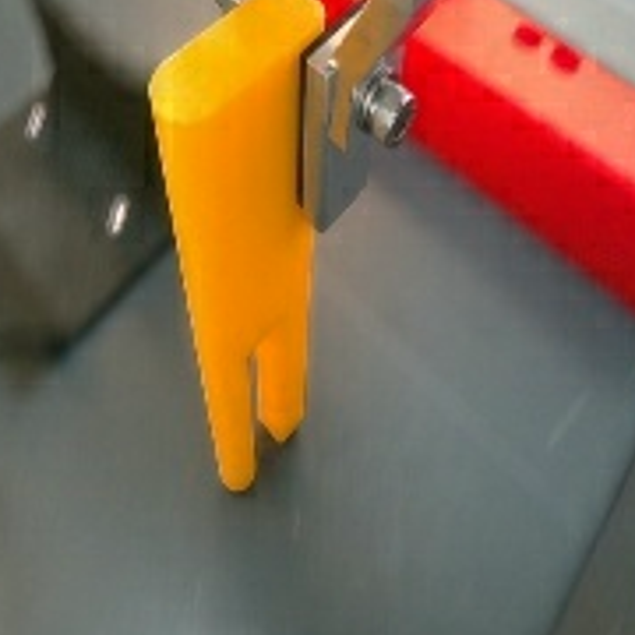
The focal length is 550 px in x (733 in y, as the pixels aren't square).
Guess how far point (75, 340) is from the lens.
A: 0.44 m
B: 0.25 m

B: 0.25 m

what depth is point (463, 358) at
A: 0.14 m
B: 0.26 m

B: 0.26 m

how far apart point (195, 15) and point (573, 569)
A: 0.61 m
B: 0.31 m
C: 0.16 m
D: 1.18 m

B: 0.31 m

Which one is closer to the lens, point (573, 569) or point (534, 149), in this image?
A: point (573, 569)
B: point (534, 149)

A: point (573, 569)

